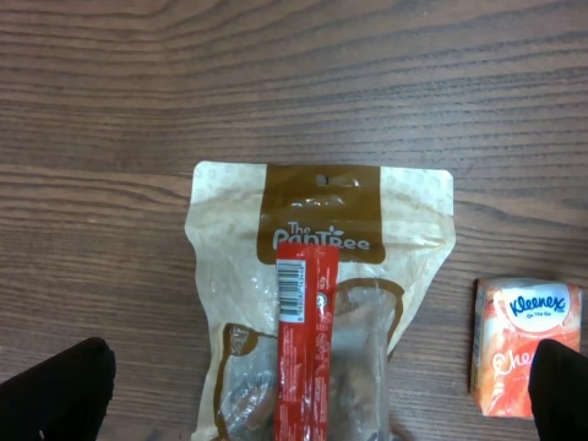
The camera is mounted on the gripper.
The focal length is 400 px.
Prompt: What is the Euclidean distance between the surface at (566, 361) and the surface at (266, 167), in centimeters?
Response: 19.3 cm

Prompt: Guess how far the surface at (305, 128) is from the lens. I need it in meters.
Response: 0.242 m

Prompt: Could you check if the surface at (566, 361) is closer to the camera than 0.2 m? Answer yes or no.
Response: yes

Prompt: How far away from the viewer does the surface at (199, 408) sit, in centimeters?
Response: 25.5 cm

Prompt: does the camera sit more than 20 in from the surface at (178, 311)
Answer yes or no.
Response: no

